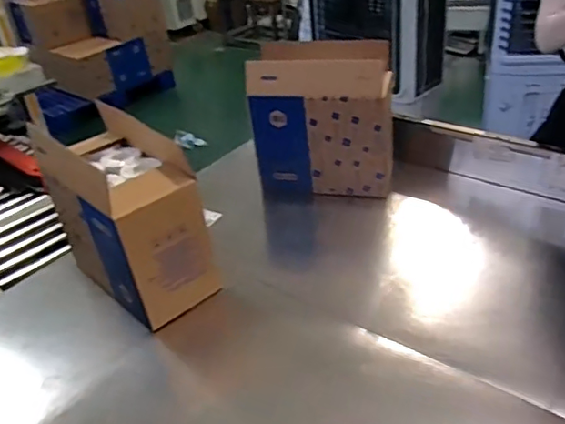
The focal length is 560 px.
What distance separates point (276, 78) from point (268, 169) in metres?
0.332

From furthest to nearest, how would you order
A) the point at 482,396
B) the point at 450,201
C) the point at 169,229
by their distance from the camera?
the point at 450,201, the point at 169,229, the point at 482,396

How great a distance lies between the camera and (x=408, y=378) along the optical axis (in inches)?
46.81

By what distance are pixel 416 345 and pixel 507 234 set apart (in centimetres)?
55.5

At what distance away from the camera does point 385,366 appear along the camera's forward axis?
1204mm

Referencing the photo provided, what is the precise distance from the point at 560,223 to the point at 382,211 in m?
0.541

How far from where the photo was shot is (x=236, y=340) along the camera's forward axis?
1331 mm

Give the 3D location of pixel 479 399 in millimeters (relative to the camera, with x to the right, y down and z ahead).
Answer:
(409, 389, 1139)

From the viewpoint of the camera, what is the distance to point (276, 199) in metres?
1.886

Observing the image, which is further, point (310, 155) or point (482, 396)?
point (310, 155)

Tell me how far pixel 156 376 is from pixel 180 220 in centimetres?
36.1

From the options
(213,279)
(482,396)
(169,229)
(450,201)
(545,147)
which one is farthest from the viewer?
(450,201)

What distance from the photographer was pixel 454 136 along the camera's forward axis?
5.929 ft

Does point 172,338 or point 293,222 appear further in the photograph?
point 293,222

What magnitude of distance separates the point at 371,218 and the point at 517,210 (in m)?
0.460

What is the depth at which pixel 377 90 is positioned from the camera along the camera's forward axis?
1.588 m

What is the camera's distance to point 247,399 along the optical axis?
1.207 m

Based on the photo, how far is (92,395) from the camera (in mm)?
1288

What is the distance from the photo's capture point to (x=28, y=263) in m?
2.237

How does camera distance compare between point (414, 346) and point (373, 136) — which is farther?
point (373, 136)

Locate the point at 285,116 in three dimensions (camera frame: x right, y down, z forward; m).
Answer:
(0.009, -0.292, 1.704)

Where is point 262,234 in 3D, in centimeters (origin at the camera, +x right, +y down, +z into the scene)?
(-7.2, 8.2, 206.2)

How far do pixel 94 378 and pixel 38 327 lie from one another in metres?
0.245
